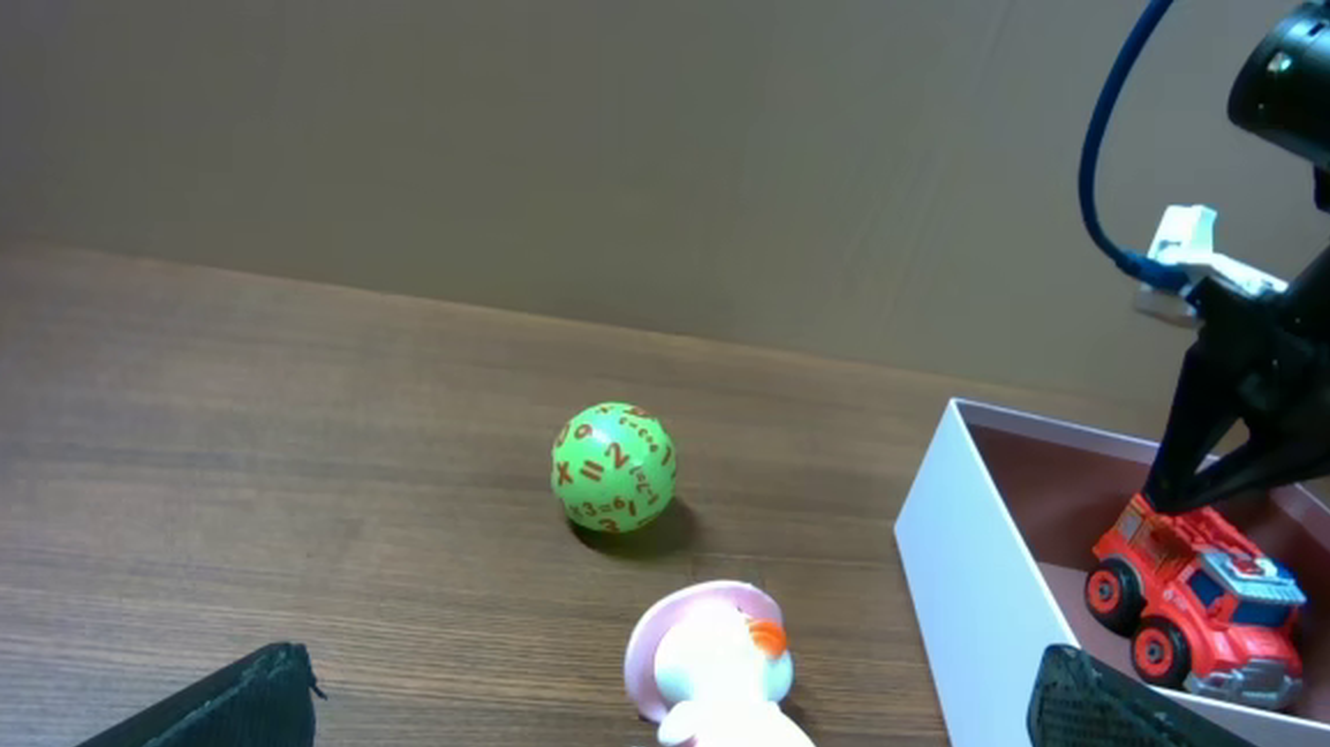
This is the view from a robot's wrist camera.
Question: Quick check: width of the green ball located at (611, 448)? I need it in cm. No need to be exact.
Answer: around 6 cm

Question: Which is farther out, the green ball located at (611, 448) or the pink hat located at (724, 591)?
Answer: the green ball

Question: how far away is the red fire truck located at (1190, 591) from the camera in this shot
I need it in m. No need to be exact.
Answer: around 0.35 m

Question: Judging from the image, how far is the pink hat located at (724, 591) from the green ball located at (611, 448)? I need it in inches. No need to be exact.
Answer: around 4 in

